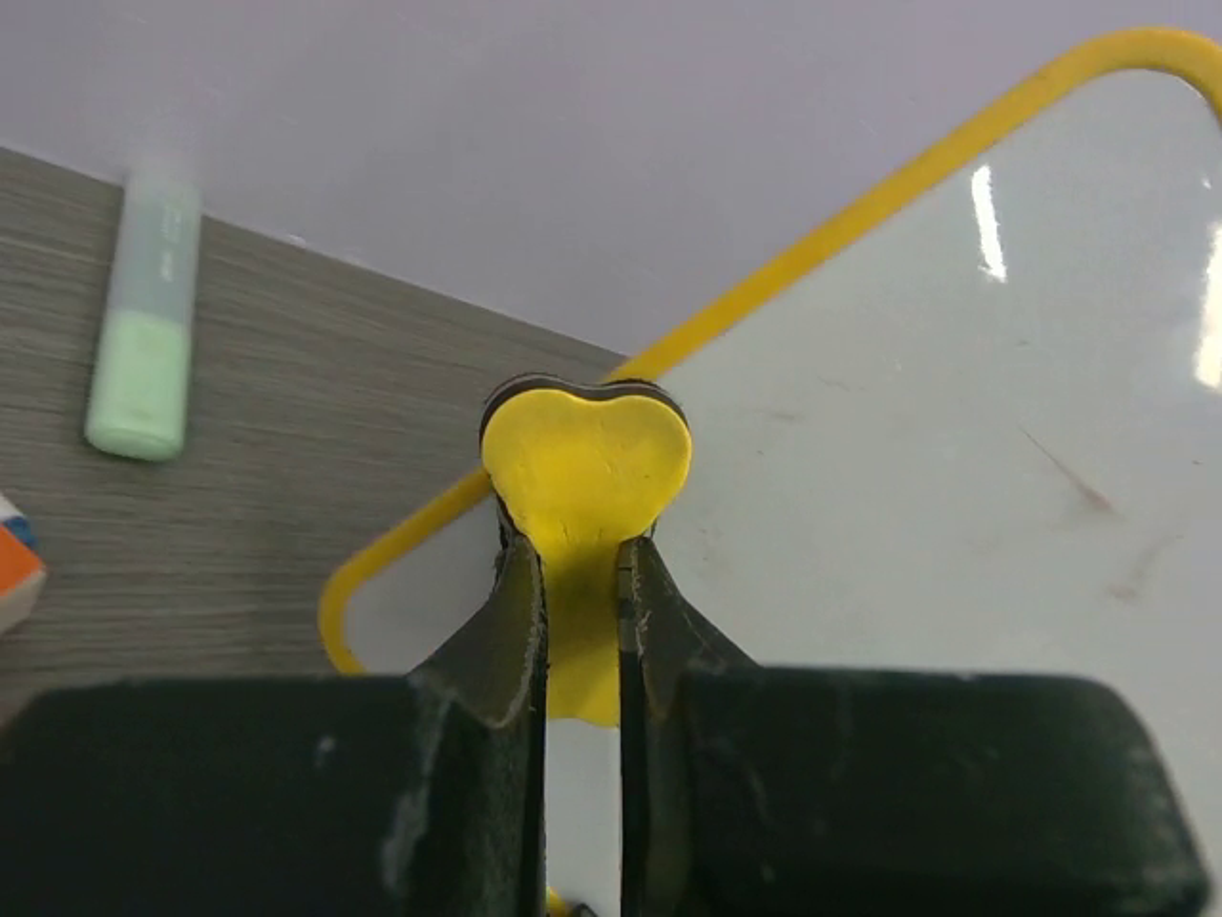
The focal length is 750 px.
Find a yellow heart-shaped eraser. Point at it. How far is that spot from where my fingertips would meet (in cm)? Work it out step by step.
Where the fingertips would meet: pixel (595, 554), depth ~ 14.9 cm
Yellow heart-shaped eraser: pixel (585, 459), depth ~ 13.3 cm
Ahead = object depth - fingertip depth = 13.3 - 14.9 = -1.6 cm
Right of the fingertips ~ -0.2 cm
Down from the fingertips ~ -1.9 cm
Straight-line distance = sqrt(ahead**2 + right**2 + down**2) = sqrt((-1.6)**2 + (-0.2)**2 + (-1.9)**2) = 2.5 cm
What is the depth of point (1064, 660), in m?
0.179
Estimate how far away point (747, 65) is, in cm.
29.2
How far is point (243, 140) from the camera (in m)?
0.264
